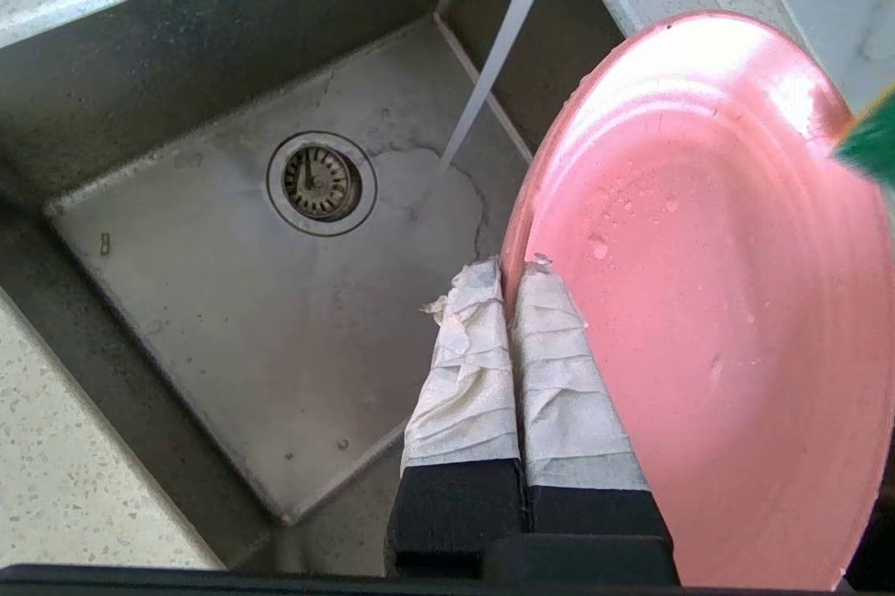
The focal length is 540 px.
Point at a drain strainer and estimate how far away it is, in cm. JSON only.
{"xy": [320, 172], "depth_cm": 59.5}
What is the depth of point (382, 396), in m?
0.575
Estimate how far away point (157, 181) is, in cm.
53.7
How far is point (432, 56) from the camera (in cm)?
65.5
